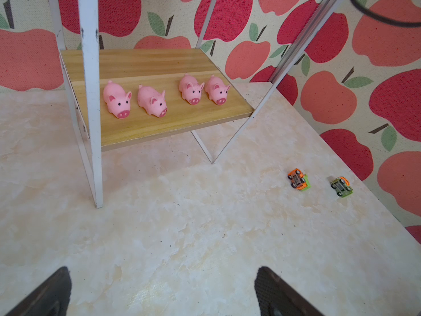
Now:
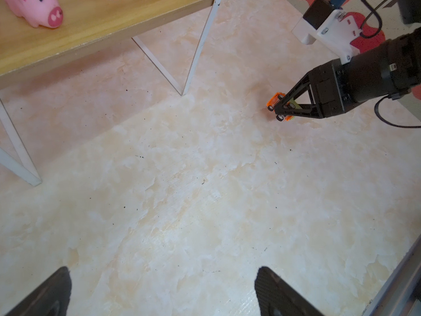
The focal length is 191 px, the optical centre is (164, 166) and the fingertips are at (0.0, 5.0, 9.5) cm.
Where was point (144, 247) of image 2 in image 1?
[172, 279]
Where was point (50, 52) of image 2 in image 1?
[157, 131]
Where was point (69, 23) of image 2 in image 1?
[167, 115]
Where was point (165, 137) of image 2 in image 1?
[197, 193]
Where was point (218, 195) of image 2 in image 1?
[235, 250]
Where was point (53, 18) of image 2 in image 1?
[162, 113]
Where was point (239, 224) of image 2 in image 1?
[250, 278]
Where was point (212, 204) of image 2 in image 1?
[229, 256]
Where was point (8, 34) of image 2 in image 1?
[135, 116]
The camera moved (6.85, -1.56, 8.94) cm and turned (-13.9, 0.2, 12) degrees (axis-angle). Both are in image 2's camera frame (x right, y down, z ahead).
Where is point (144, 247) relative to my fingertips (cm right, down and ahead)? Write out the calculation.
Same point in image 1: (172, 279)
Lens distortion: small
With the camera's turn undone = (172, 279) rotated by (13.9, -0.2, -12) degrees = (187, 220)
Shift in x = 187 - 144 = 43 px
Pixels from centre = 187 - 164 = 23 px
Depth = (focal length * move right - pixels from centre * move ahead) / shift = (191 * 6.85 - 23 * 8.94) / 43 = (1308.35 - 205.62) / 43 = 1102.73 / 43 = 25.6 cm
Right of the camera ≈ -2.8 cm
Down from the camera ≈ 10.2 cm
From the fingertips = (right, down, depth) - fingertips = (-2.8, 10.2, 25.6) - (0.0, 5.0, 9.5) = (-2.8, 5.2, 16.1) cm
Between the fingers? no
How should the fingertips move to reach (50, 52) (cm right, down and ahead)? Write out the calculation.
Same point in image 1: (157, 131)
Lens distortion: small
With the camera's turn undone = (157, 131) rotated by (13.9, -0.2, -12) degrees = (143, 83)
Shift in x = 143 - 50 = 93 px
Pixels from centre = 143 - 164 = -21 px
Depth = (focal length * move right - pixels from centre * move ahead) / shift = (191 * 6.85 - (-21) * 8.94) / 93 = (1308.35 - (-187.74)) / 93 = 1496.09 / 93 = 16.1 cm
Right of the camera ≈ -9.6 cm
Down from the camera ≈ -8.9 cm
From the fingertips = (right, down, depth) - fingertips = (-9.6, -8.9, 16.1) - (0.0, 5.0, 9.5) = (-9.6, -13.9, 6.6) cm
Between the fingers? no
